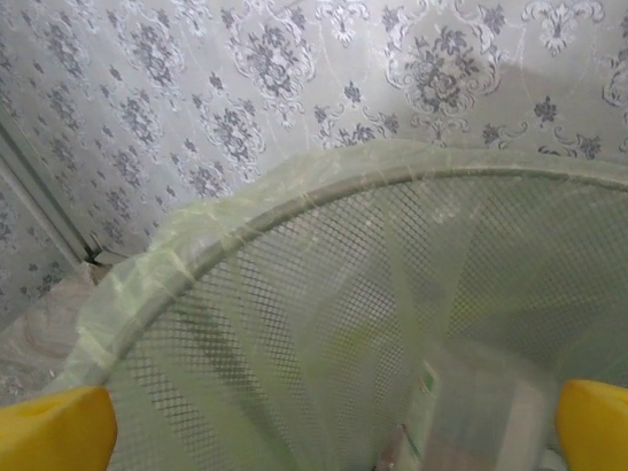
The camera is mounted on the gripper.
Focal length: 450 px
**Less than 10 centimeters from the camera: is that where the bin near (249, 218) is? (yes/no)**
No.

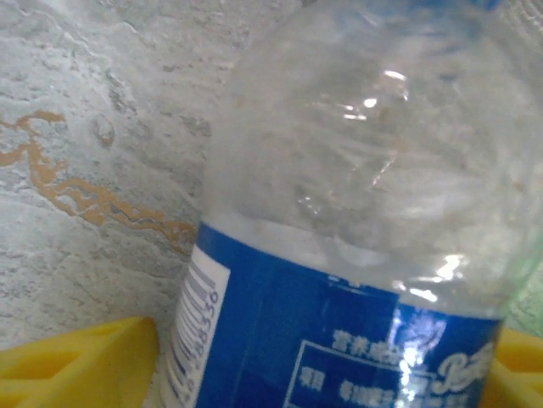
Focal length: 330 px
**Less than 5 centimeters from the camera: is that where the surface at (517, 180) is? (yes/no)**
No.

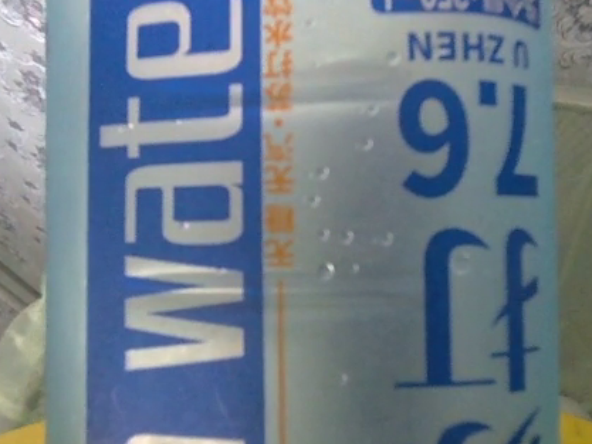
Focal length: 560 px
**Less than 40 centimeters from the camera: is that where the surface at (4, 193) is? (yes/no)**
No.

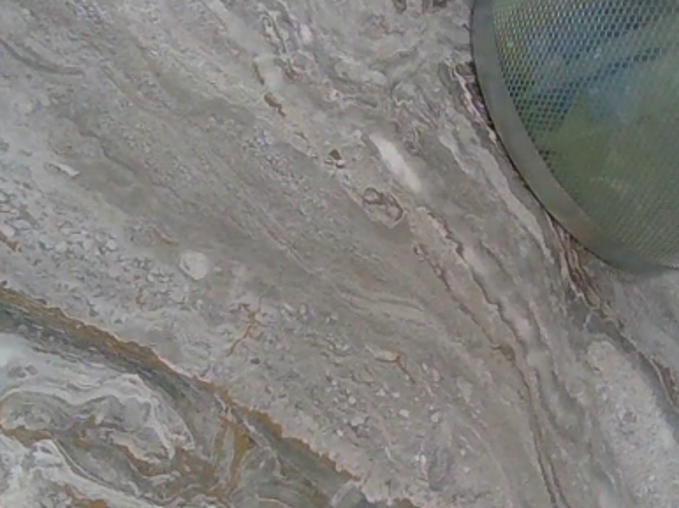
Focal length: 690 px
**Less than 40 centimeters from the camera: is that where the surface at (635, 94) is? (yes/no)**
Yes.

